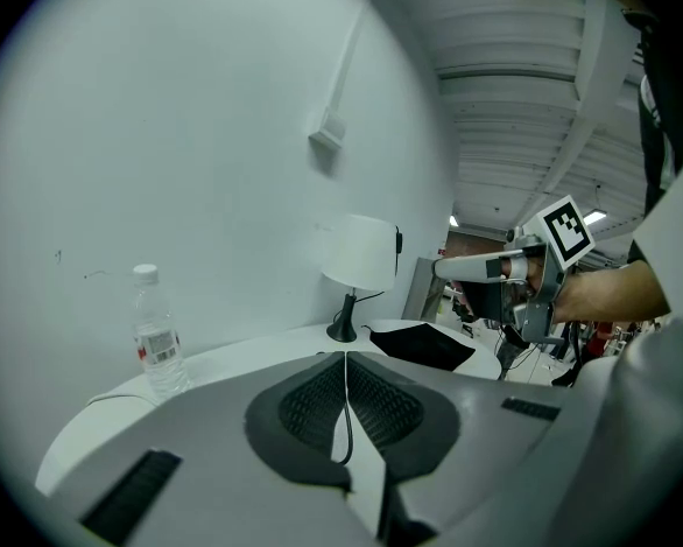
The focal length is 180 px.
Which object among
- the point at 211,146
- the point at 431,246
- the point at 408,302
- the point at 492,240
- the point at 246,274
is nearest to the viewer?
the point at 211,146

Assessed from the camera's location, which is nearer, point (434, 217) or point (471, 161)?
point (434, 217)

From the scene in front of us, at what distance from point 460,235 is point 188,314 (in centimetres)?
626.3

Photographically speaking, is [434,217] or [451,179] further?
[451,179]

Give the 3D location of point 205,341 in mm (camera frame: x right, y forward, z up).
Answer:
(-303, 324, -153)

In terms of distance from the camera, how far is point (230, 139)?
0.252 meters

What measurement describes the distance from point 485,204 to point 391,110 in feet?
13.811

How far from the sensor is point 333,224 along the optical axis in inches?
20.48

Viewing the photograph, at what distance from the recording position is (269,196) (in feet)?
1.163

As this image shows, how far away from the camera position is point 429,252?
4.578 feet

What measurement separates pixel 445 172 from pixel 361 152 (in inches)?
50.63

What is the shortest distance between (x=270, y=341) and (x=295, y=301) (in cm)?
12.7

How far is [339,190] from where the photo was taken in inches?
19.48

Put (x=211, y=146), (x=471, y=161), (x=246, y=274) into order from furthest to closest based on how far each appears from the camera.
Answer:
1. (x=471, y=161)
2. (x=246, y=274)
3. (x=211, y=146)

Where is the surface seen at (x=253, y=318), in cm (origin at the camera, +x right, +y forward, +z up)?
(-21.9, 40.7, -11.4)

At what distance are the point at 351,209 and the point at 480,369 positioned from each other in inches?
26.63

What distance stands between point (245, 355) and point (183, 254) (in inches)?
9.83

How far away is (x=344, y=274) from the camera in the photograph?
0.407 meters

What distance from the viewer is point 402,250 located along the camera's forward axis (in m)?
0.954

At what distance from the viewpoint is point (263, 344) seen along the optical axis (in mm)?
407

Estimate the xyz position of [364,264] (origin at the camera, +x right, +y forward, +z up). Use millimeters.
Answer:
(53, 403, 22)

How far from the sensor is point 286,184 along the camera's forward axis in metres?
0.373

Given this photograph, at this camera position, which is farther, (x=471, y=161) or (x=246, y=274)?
(x=471, y=161)
